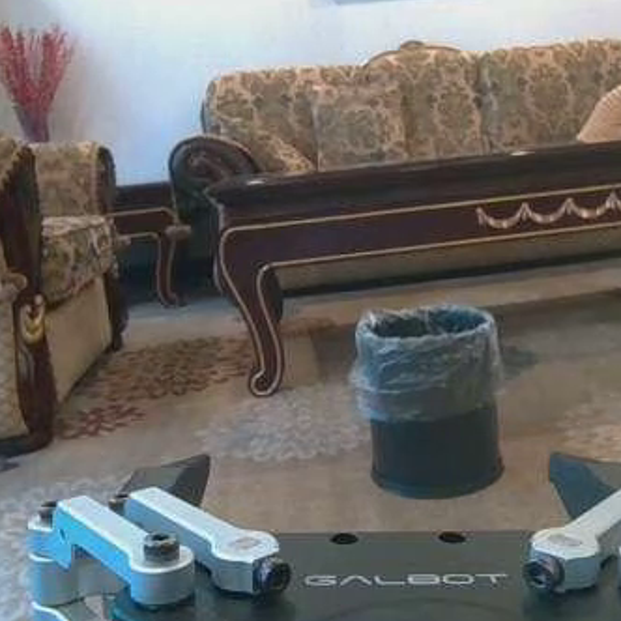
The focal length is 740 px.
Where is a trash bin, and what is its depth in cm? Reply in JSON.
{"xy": [425, 378], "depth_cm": 114.0}
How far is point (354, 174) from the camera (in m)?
1.586
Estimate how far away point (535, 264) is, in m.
3.032
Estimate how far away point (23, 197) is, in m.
1.489
